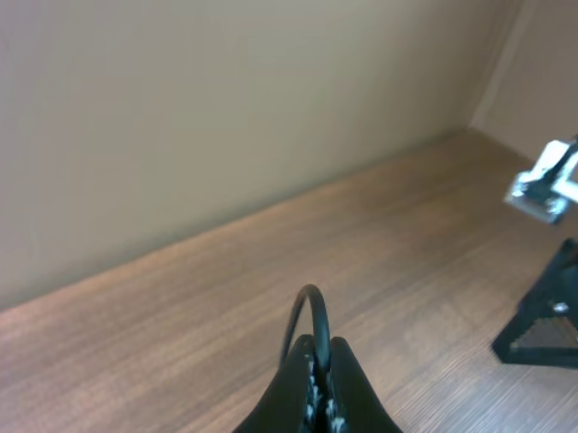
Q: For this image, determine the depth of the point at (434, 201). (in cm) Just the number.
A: 67.8
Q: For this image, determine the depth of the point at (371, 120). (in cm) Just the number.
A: 68.1
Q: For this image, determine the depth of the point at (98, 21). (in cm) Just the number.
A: 36.7
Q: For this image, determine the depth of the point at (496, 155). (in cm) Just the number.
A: 81.4
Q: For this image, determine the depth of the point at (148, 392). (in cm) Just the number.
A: 41.3
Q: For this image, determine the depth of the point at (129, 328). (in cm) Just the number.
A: 46.5
